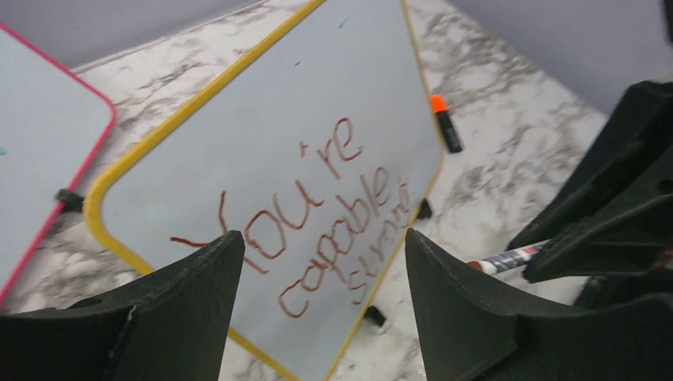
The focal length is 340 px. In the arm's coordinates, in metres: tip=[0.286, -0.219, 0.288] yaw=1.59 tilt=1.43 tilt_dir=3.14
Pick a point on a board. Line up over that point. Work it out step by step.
Board: pixel (293, 159)
Where the gripper would land: (299, 320)
Gap right in the image ≈ -0.016 m
Gap up in the image ≈ 0.101 m
Image right, in the arm's axes = (cos(yaw), sin(yaw)) = (cos(1.59), sin(1.59)) = (-0.019, 1.000)
Image up, in the arm's axes = (-sin(yaw), cos(yaw)) = (-1.000, -0.019)
Move = gap right × image right + gap up × image up = -0.016 × (-0.019, 1.000) + 0.101 × (-1.000, -0.019) = (-0.101, -0.018) m
New position = tip + move = (0.286, -0.219) + (-0.101, -0.018) = (0.185, -0.237) m
Length of the move = √((-0.101)² + (-0.018)²) = 0.103 m
Lined up before the move (within 0.02 m)? 0.103 ≥ 0.02, so no
